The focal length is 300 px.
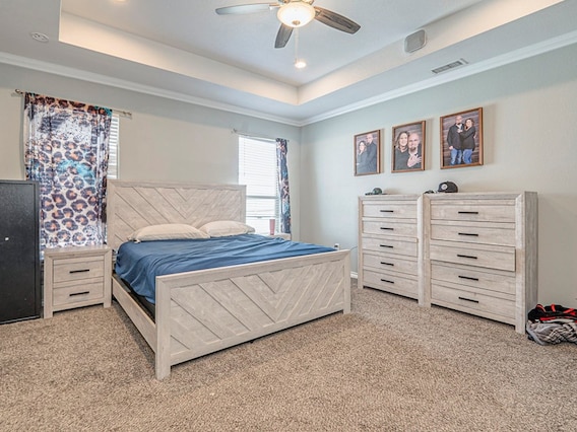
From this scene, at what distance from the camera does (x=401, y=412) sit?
1.65 metres

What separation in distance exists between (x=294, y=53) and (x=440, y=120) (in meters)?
1.91

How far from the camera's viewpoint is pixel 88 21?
2876 millimetres

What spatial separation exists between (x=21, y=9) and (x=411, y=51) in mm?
3466

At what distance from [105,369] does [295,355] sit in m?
1.30

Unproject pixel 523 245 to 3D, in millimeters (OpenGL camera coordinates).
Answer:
(2048, -261, -2744)

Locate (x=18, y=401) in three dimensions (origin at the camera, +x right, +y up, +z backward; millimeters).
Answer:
(-1510, -1037, -1640)

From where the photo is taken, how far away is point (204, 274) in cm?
208

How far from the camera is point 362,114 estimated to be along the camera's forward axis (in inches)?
180

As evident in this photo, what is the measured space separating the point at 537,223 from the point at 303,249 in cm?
223

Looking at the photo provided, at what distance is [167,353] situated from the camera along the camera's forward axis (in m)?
1.92

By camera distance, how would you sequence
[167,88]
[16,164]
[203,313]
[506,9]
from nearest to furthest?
1. [203,313]
2. [506,9]
3. [16,164]
4. [167,88]

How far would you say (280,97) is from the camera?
174 inches

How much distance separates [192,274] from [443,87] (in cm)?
354

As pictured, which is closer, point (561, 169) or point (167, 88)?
point (561, 169)

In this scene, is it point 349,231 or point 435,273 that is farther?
point 349,231

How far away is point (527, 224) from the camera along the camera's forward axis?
2782 millimetres

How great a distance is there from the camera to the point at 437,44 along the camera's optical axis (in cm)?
301

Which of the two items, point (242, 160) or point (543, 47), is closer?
point (543, 47)

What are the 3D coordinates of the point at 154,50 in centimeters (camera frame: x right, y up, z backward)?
(-147, 182, -328)

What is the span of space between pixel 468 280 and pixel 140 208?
377 cm

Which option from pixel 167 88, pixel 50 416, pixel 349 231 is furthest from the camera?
pixel 349 231

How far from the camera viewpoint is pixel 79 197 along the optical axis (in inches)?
133
